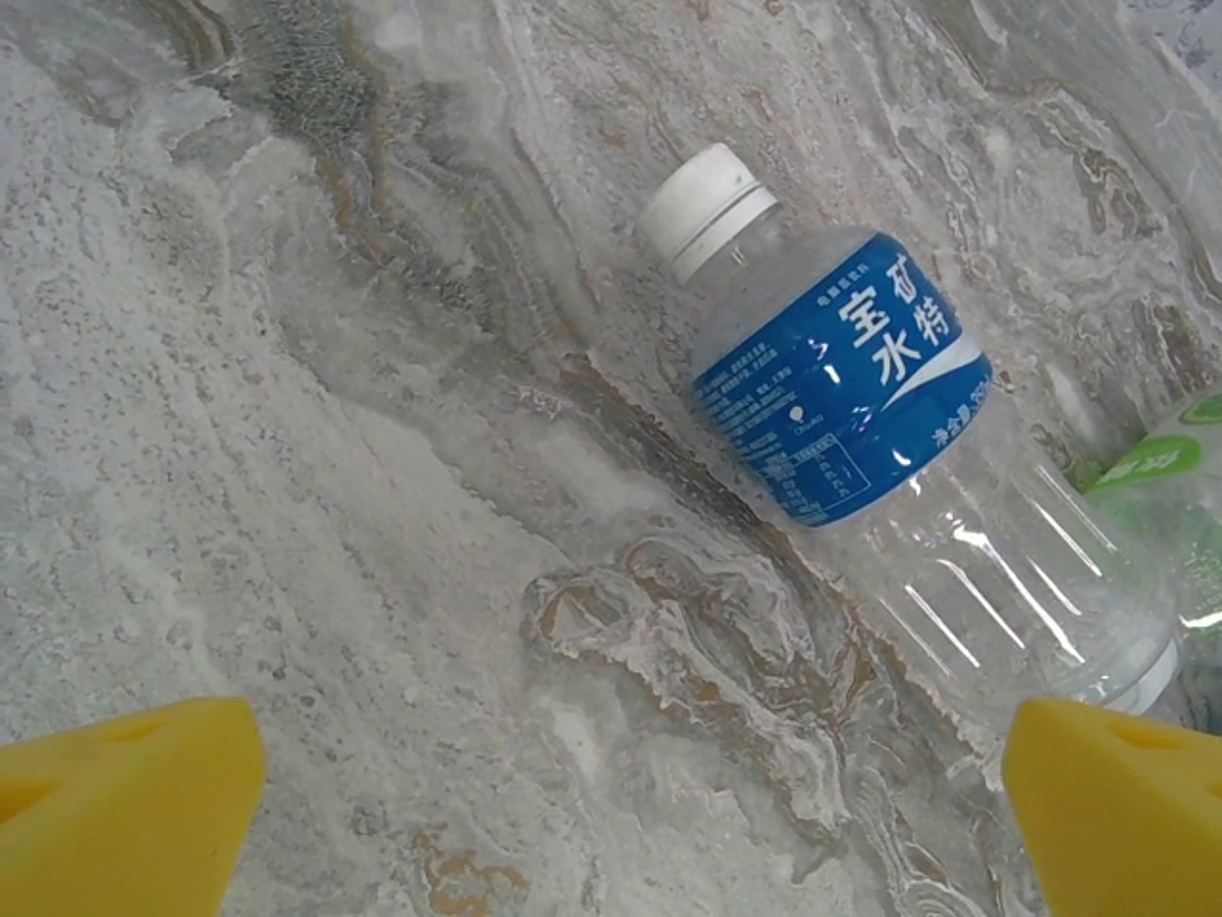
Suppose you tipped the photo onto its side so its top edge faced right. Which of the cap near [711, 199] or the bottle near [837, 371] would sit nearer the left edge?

The bottle.

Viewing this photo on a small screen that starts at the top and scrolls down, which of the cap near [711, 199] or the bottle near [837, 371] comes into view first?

The cap.

